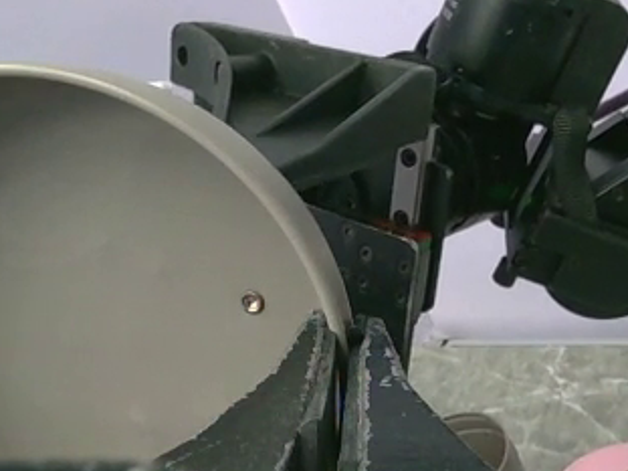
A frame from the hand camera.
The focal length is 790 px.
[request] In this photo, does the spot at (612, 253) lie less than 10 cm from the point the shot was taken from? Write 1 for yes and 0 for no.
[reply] 0
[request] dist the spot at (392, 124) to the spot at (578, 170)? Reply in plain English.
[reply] Best guess: 11.9 cm.
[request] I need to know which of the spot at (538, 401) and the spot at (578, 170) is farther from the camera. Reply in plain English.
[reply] That would be the spot at (538, 401).
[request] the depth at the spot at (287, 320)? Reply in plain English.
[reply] Roughly 15.1 cm from the viewpoint.
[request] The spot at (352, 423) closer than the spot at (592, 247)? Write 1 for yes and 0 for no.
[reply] 1
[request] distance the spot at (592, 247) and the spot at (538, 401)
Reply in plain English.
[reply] I'd say 57.9 cm.
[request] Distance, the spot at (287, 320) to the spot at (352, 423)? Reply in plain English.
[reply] Roughly 5.7 cm in a straight line.
